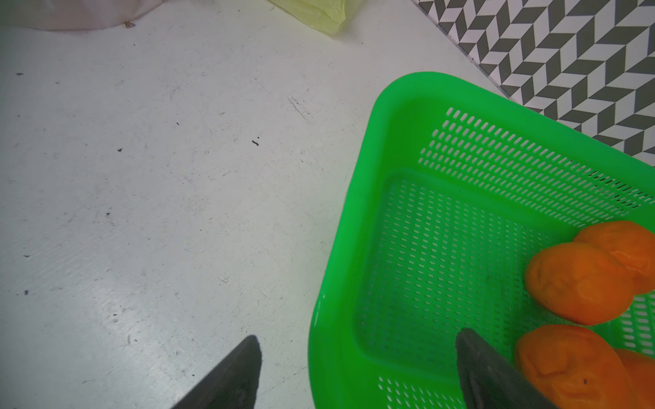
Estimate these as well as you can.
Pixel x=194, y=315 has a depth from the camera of 0.19 meters.
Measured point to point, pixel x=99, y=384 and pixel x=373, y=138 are 0.26 meters apart.
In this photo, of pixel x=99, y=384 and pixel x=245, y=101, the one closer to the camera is pixel x=99, y=384.
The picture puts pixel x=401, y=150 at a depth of 0.24 meters.
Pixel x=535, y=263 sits 0.24 meters from the camera.
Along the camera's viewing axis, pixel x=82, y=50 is 0.24 meters out.
